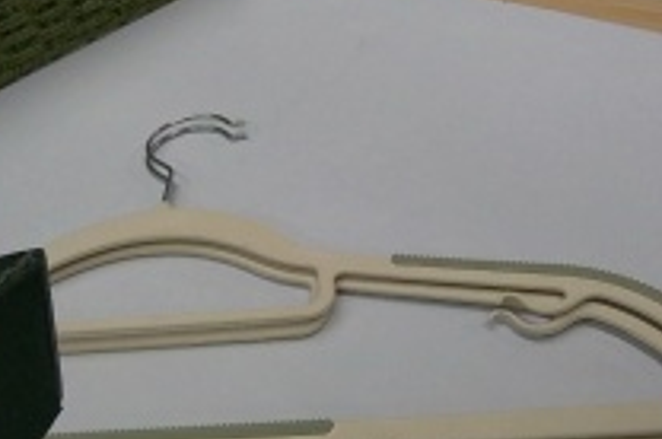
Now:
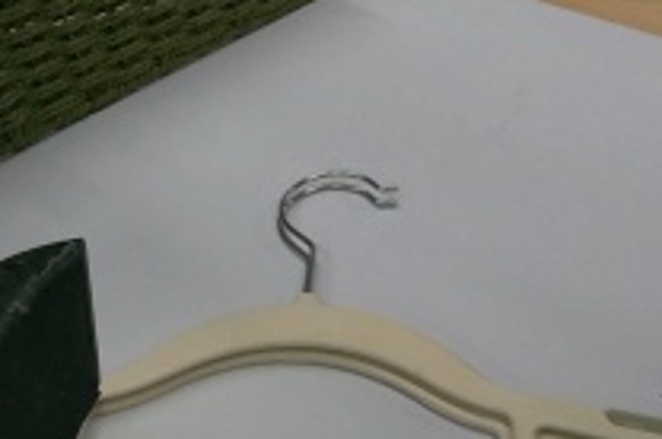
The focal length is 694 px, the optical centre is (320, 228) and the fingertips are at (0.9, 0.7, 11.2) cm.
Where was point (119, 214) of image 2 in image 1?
[13, 167]
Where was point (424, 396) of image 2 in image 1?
[253, 265]
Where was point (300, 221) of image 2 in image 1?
[163, 154]
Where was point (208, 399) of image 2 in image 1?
[80, 287]
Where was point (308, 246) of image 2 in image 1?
[167, 170]
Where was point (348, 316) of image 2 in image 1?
[192, 214]
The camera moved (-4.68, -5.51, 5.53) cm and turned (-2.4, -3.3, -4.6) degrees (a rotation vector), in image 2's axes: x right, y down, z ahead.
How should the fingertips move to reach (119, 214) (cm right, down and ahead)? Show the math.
Match in image 1: (13, 167)
Lens distortion: small
With the camera's turn undone = (13, 167) rotated by (2.4, 3.3, 4.6) degrees = (65, 117)
Disparity in y = 117 − 214 = -97 px
Pixels from centre = 117 − 228 = -111 px
Depth = (focal length × move down − pixels from centre × move ahead) / disparity = (694 × (-5.51) − (-111) × 5.53) / (-97) = (-3823.94 − (-613.83)) / (-97) = -3210.11 / (-97) = 33.1 cm
Right of the camera = (x − centre x) × depth / focal length = (119 − 320) × 33.1 / 694 = -9.6 cm
Down from the camera = (y − centre y) × depth / focal length = (214 − 228) × 33.1 / 694 = -0.7 cm
Offset = (right, down, depth) − fingertips = (-9.6, -0.7, 33.1) − (0.9, 0.7, 11.2) = (-10.5, -1.4, 21.9) cm
Between the fingers? no
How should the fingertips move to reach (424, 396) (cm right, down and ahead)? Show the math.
Match in image 1: (253, 265)
Lens distortion: small
With the camera's turn undone = (253, 265) rotated by (2.4, 3.3, 4.6) degrees = (292, 232)
Disparity in y = 232 − 396 = -164 px
Pixels from centre = 232 − 228 = 4 px
Depth = (focal length × move down − pixels from centre × move ahead) / disparity = (694 × (-5.51) − 4 × 5.53) / (-164) = (-3823.94 − 22.12) / (-164) = -3846.06 / (-164) = 23.5 cm
Right of the camera = (x − centre x) × depth / focal length = (424 − 320) × 23.5 / 694 = 3.5 cm
Down from the camera = (y − centre y) × depth / focal length = (396 − 228) × 23.5 / 694 = 5.7 cm
Offset = (right, down, depth) − fingertips = (3.5, 5.7, 23.5) − (0.9, 0.7, 11.2) = (2.6, 5.0, 12.3) cm
Between the fingers? no
